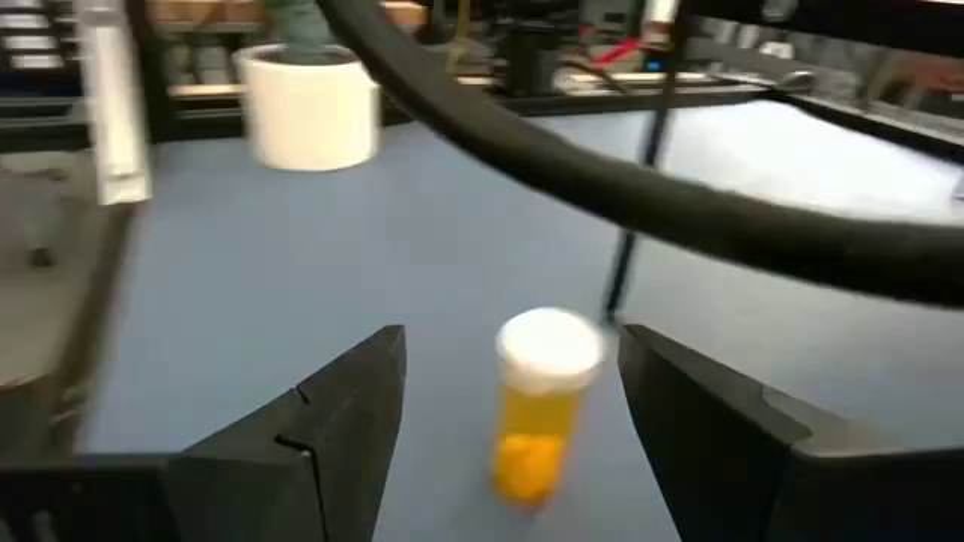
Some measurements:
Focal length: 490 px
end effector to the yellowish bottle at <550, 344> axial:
0.9in
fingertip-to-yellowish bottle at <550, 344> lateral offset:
0.4in to the right
